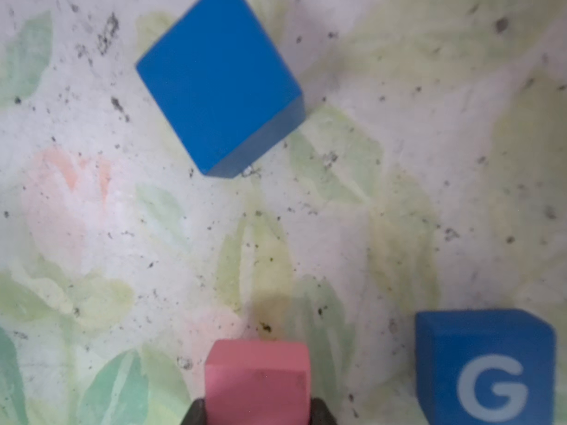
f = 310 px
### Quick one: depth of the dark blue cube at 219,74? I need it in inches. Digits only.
2.9

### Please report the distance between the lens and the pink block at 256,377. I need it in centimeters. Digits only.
8.1

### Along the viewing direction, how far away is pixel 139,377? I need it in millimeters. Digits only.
112

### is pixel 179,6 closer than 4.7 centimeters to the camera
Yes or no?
no

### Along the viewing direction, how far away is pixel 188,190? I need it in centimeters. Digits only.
10.6

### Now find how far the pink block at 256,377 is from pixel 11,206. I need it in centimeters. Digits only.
11.2

